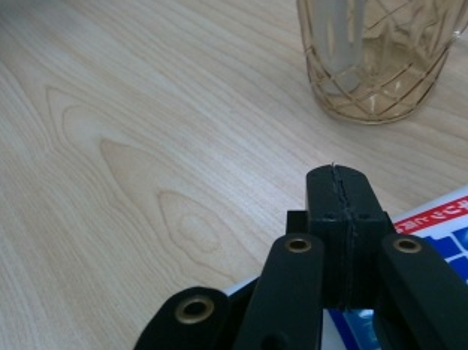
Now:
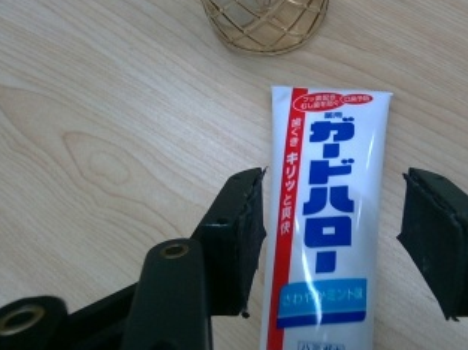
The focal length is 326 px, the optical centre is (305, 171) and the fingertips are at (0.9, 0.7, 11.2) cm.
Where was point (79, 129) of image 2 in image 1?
[174, 189]
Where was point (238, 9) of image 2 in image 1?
[351, 77]
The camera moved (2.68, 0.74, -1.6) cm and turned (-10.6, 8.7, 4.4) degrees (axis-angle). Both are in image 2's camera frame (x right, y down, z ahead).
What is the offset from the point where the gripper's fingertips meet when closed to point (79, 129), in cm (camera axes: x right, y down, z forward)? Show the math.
Match in image 1: (174, 189)
Lens distortion: small
With the camera's turn undone = (174, 189) rotated by (10.6, -8.7, -4.4) degrees = (111, 140)
Parallax in x = 111 - 79 = 32 px
Pixels from centre = 111 - 305 = -194 px
Depth = (focal length * move right - pixels from centre * move ahead) / parallax = (326 * 2.68 - (-194) * (-1.6)) / 32 = (873.68 - 310.4) / 32 = 563.28 / 32 = 17.6 cm
Right of the camera = (x - centre x) * depth / focal length = (79 - 305) * 17.6 / 326 = -12.2 cm
Down from the camera = (y - centre y) * depth / focal length = (129 - 171) * 17.6 / 326 = -2.3 cm
From the fingertips = (right, down, depth) - fingertips = (-12.2, -2.3, 17.6) - (0.9, 0.7, 11.2) = (-13.1, -3.0, 6.4) cm
Between the fingers? no
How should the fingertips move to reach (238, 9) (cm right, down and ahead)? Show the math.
Match in image 1: (351, 77)
Lens distortion: small
With the camera's turn undone = (351, 77) rotated by (10.6, -8.7, -4.4) degrees = (292, 7)
Parallax in x = 292 - 238 = 54 px
Pixels from centre = 292 - 305 = -13 px
Depth = (focal length * move right - pixels from centre * move ahead) / parallax = (326 * 2.68 - (-13) * (-1.6)) / 54 = (873.68 - 20.8) / 54 = 852.88 / 54 = 15.8 cm
Right of the camera = (x - centre x) * depth / focal length = (238 - 305) * 15.8 / 326 = -3.2 cm
Down from the camera = (y - centre y) * depth / focal length = (9 - 171) * 15.8 / 326 = -7.9 cm
From the fingertips = (right, down, depth) - fingertips = (-3.2, -7.9, 15.8) - (0.9, 0.7, 11.2) = (-4.1, -8.6, 4.6) cm
Between the fingers? no
